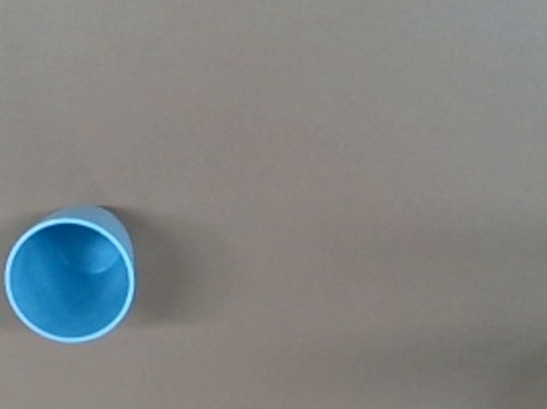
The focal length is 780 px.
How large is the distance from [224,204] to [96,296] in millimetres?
114

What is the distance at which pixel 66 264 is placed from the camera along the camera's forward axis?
554mm

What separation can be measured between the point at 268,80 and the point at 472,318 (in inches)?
9.34

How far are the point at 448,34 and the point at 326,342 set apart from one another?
9.33 inches

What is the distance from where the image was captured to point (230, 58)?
545mm

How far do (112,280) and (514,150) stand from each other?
11.86 inches

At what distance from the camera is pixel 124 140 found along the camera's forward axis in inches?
21.56

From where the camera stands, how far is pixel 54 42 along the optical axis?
529 mm

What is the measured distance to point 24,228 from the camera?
21.69 inches

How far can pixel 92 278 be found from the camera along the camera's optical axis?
553 millimetres

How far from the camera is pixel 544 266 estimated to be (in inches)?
23.68

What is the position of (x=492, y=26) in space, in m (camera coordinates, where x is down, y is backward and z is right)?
(-0.120, -0.562, 0.147)

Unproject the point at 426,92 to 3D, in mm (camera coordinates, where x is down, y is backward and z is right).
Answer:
(-77, -566, 105)

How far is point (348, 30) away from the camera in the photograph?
551 mm

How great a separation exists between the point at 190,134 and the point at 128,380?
0.640 ft

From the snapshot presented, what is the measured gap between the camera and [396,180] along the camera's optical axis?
1.889 ft

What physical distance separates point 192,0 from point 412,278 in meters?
0.256

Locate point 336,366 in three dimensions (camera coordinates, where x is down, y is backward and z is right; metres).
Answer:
(0.125, -0.599, 0.047)
